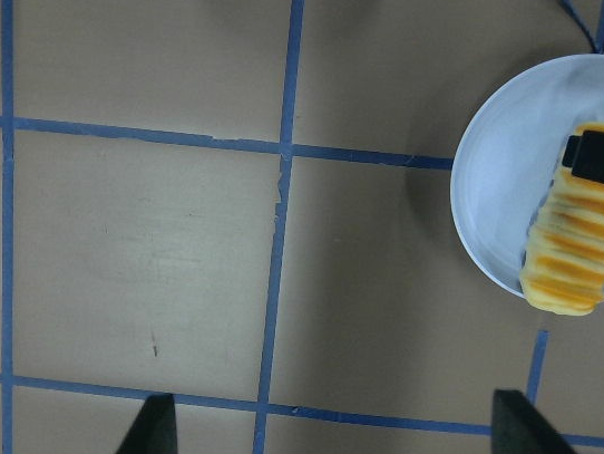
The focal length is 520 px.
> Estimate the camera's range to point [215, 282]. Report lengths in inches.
About 18.1 inches.
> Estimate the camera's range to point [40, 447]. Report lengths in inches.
About 19.5 inches.
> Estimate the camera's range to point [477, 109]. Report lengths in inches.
About 16.9 inches.
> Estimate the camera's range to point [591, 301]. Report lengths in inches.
About 15.8 inches.
